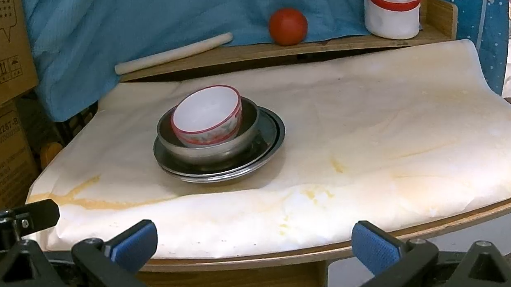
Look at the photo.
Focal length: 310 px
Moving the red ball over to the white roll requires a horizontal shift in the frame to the left.
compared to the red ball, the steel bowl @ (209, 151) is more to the left in this shot.
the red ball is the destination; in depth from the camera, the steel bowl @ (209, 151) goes farther
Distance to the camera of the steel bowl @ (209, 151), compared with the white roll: closer.
